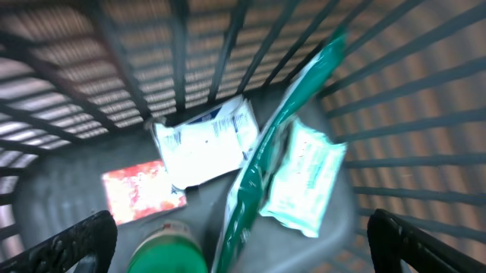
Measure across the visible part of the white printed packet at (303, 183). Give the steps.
Physical size ~ 12.6 cm
Edges: (288, 227), (321, 132)
Apparent size = sqrt((321 - 288)**2 + (227 - 132)**2) = 101 px
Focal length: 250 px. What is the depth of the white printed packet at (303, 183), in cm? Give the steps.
Depth = focal length * physical size / apparent size = 250 * 12.6 / 101 = 31.2 cm
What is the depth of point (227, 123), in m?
0.301
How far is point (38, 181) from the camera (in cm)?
24.8
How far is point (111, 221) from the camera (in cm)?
9.0
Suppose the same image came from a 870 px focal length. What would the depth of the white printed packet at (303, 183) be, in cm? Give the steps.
Depth = focal length * physical size / apparent size = 870 * 12.6 / 101 = 108.5 cm
